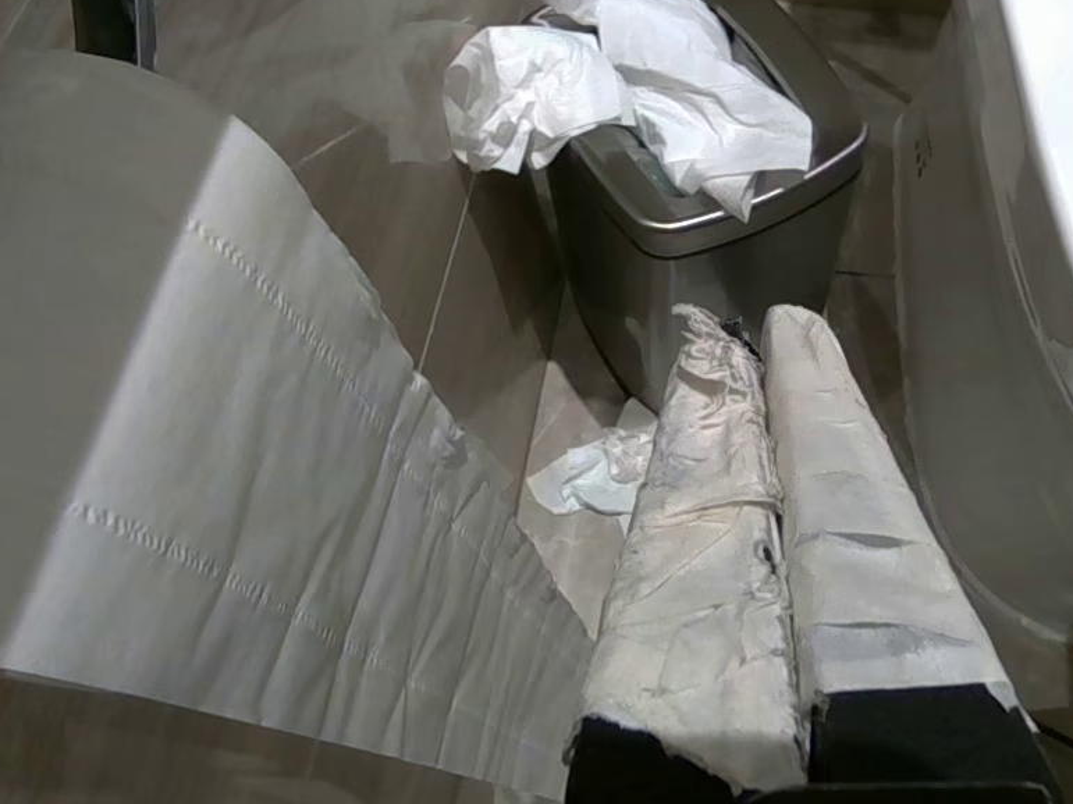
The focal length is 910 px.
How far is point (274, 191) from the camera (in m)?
0.174
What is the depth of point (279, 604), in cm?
19.0
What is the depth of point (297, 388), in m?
0.186
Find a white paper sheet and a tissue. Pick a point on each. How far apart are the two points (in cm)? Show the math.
White paper sheet: at (139, 487), depth ≈ 14.5 cm
Tissue: at (535, 86), depth ≈ 55.6 cm
Offset in the image plane ≈ 20.5 cm
Depth offset = 55.6 - 14.5 = 41.1 cm
Distance = √(offset in the image plane² + depth offset²) = √(20.5² + 41.1²) = 45.9 cm
